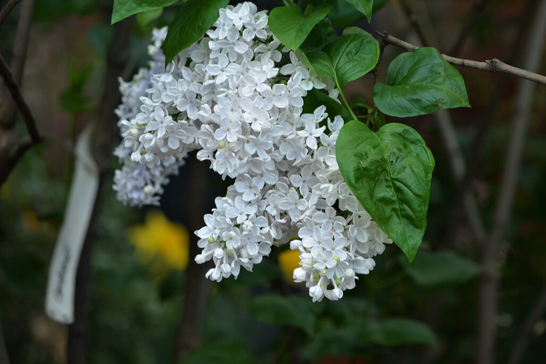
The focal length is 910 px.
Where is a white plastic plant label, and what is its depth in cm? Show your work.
Position in the image: (72, 233)
Opposite edges: (56, 320), (91, 124)
Span in pixels = √((91 - 56)² + (320 - 124)²) = 199 px
Actual span ≈ 15.3 cm
Depth = focal length · actual span / span in pixels = 910 · 15.3 / 199 = 70.0 cm
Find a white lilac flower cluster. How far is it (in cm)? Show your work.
Position in the image: (250, 153)
Opposite edges: (155, 33), (354, 283)
Span in pixels = √((354 - 155)² + (283 - 33)²) = 320 px
Actual span ≈ 17.3 cm
Depth = focal length · actual span / span in pixels = 910 · 17.3 / 320 = 49.2 cm
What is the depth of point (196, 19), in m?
0.510
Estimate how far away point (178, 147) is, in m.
0.520
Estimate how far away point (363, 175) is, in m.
0.473
